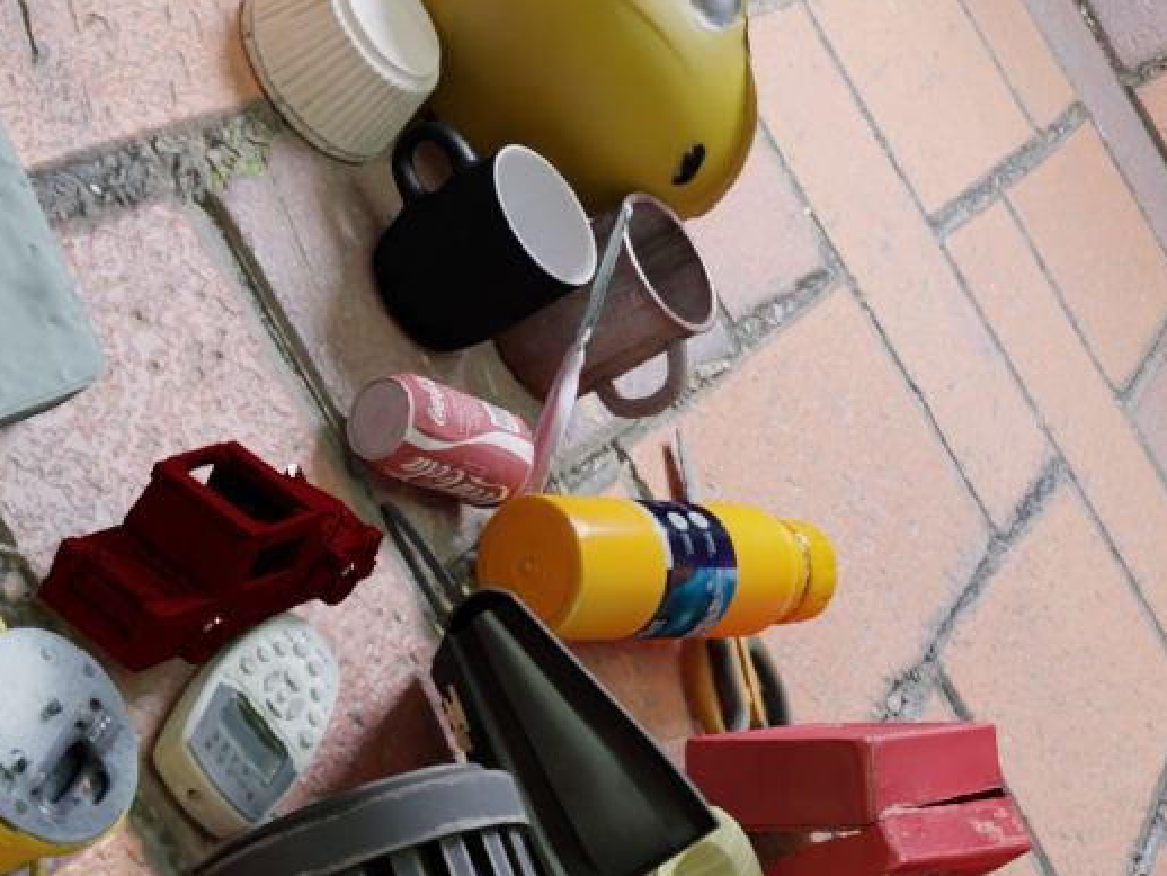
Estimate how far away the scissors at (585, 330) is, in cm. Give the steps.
Opposite edges: (631, 202), (527, 494)
Actual size parallel to the image plane ≈ 16.7 cm
Apparent size = √((631 − 527)² + (494 − 202)²) = 310 px
Focal length ≈ 2070 px
Depth = focal length × actual size ÷ apparent size = 2070 × 16.7 ÷ 310 = 111.5 cm
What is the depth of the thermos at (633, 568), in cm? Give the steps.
Opposite edges: (474, 563), (837, 581)
Actual size parallel to the image plane ≈ 19.9 cm
Apparent size = √((837 − 474)² + (581 − 563)²) = 363 px
Depth = focal length × actual size ÷ apparent size = 2070 × 19.9 ÷ 363 = 113.5 cm
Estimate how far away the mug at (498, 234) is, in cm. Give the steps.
Opposite edges: (434, 119), (435, 354)
Actual size parallel to the image plane ≈ 12.8 cm
Apparent size = √((435 − 434)² + (354 − 119)²) = 235 px
Depth = focal length × actual size ÷ apparent size = 2070 × 12.8 ÷ 235 = 112.7 cm
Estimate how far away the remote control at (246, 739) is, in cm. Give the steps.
Opposite edges: (313, 625), (189, 818)
Actual size parallel to the image plane ≈ 9.7 cm
Apparent size = √((313 − 189)² + (818 − 625)²) = 229 px
Depth = focal length × actual size ÷ apparent size = 2070 × 9.7 ÷ 229 = 87.7 cm
